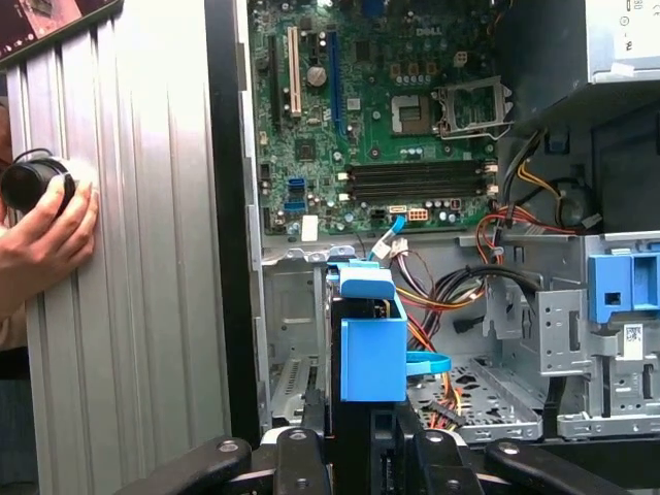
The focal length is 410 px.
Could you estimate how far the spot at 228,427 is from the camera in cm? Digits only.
45.1

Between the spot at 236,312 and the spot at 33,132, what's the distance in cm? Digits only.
35.3

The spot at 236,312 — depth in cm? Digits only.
27.0

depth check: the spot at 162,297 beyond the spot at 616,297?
Yep.

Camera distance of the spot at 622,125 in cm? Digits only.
38.0

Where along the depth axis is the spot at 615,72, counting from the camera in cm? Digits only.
27.7

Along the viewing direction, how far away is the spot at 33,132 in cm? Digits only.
43.8

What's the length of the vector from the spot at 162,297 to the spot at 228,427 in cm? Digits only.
16.2

